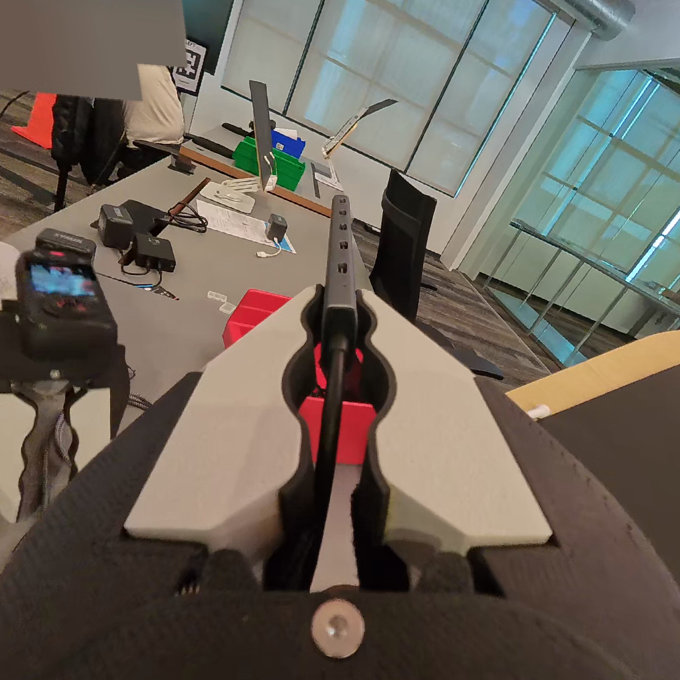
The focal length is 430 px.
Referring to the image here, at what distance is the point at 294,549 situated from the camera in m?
0.080

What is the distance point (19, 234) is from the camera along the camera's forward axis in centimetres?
71.7

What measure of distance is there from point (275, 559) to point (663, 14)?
203.27 inches

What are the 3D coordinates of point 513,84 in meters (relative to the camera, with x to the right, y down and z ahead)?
(1.937, -2.854, 4.740)

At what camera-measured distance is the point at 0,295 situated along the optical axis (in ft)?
1.009

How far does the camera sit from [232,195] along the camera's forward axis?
4.740 feet

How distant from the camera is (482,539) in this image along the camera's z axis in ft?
0.209

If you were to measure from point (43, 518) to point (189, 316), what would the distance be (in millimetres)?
595

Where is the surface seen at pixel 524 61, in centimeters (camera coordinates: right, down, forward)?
(201.3, -303.8, 463.8)

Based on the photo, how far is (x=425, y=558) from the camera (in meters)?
0.070

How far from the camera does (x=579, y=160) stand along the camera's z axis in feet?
16.154

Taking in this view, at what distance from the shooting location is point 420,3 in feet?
14.096

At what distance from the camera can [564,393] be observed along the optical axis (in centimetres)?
30.8

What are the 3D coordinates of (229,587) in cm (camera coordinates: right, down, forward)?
(-1.4, 3.2, 5.6)

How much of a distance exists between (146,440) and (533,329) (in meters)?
4.755

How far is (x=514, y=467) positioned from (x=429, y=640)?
0.035 m
